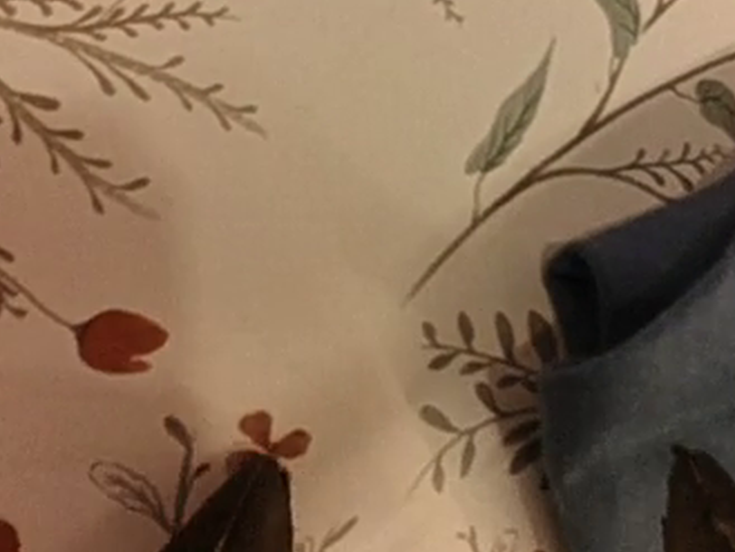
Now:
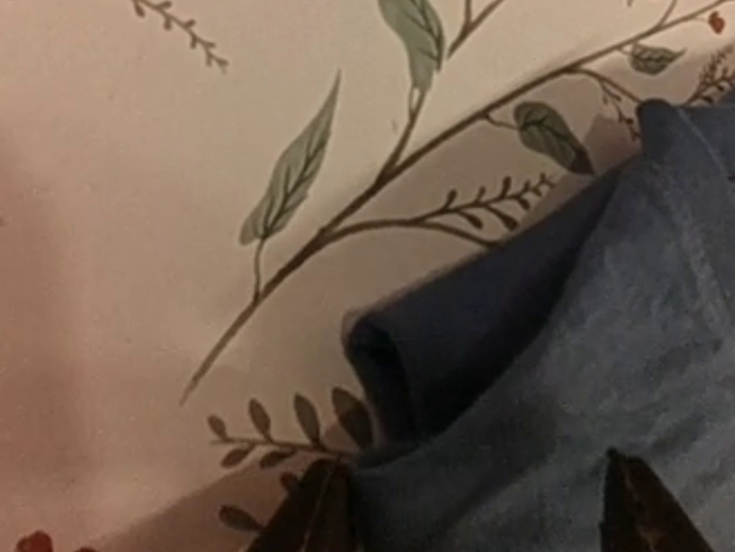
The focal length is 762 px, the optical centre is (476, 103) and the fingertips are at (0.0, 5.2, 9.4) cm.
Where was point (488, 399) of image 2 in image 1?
[662, 330]
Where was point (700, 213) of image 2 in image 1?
out of view
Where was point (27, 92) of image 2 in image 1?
[296, 27]
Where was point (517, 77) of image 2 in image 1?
[699, 56]
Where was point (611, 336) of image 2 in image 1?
out of view
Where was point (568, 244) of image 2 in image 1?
out of view
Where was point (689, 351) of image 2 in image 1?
out of view
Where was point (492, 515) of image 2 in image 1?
[653, 436]
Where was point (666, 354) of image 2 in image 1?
out of view
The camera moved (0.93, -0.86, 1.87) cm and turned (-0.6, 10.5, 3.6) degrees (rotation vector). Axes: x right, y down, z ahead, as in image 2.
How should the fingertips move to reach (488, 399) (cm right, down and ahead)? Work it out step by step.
Same point in image 1: (662, 330)
Lens distortion: large, but it mostly cancels out here
Corrected for the turn = (662, 330) rotated by (0.6, -10.5, -3.6) degrees = (532, 308)
Parallax in y = 308 - 399 = -91 px
Pixels from centre = 308 - 103 = 205 px
Depth = (focal length · move down - pixels from centre · move ahead) / parallax = (762 · (-0.86) - 205 · 1.87) / (-91) = (-655.32 - 383.35) / (-91) = -1038.67 / (-91) = 11.4 cm
Right of the camera ≈ 0.2 cm
Down from the camera ≈ 4.7 cm
From the fingertips = (right, down, depth) - fingertips = (0.2, 4.7, 11.4) - (0.0, 5.2, 9.4) = (0.2, -0.5, 2.0) cm
Between the fingers? no
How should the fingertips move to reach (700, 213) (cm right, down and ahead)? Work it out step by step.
Same point in image 1: out of view, so can't triangulate
Depth by eye ≈ 13.9 cm
Right of the camera = (x - centre x) · depth / focal length = (700 - 476) · 13.9 / 762 = 4.1 cm
Down from the camera = (y - centre y) · depth / focal length = (213 - 103) · 13.9 / 762 = 2.0 cm
From the fingertips = (right, down, depth) - fingertips = (4.1, 2.0, 13.9) - (0.0, 5.2, 9.4) = (4.1, -3.2, 4.5) cm
Between the fingers? no
